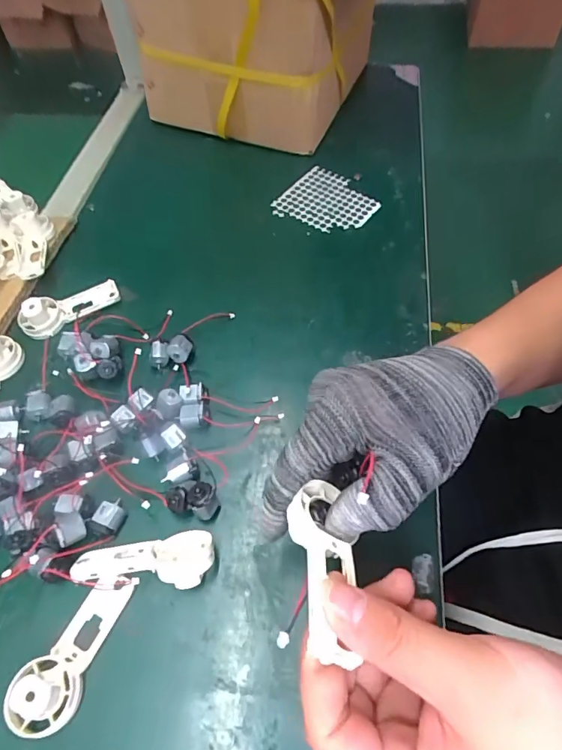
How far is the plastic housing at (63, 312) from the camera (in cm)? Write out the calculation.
Opposite edges: (17, 322), (120, 297)
True size ~ 10.3 cm
Size in the image = sqrt((120 - 17)**2 + (322 - 297)**2) = 106 px
Focal length ~ 450 px
Distance = focal length * true size / size in the image = 450 * 10.3 / 106 = 43.7 cm
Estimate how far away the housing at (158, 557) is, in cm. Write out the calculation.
Opposite edges: (71, 580), (215, 551)
True size ~ 10.1 cm
Size in the image = sqrt((215 - 71)**2 + (580 - 551)**2) = 147 px
Distance = focal length * true size / size in the image = 450 * 10.1 / 147 = 30.9 cm
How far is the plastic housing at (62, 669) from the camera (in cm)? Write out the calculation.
Opposite edges: (100, 583), (22, 738)
True size ~ 10.9 cm
Size in the image = sqrt((100 - 22)**2 + (738 - 583)**2) = 174 px
Distance = focal length * true size / size in the image = 450 * 10.9 / 174 = 28.2 cm
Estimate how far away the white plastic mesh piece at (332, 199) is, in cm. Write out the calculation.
Opposite edges: (270, 207), (380, 203)
True size ~ 12.9 cm
Size in the image = sqrt((380 - 270)**2 + (207 - 203)**2) = 110 px
Distance = focal length * true size / size in the image = 450 * 12.9 / 110 = 52.8 cm
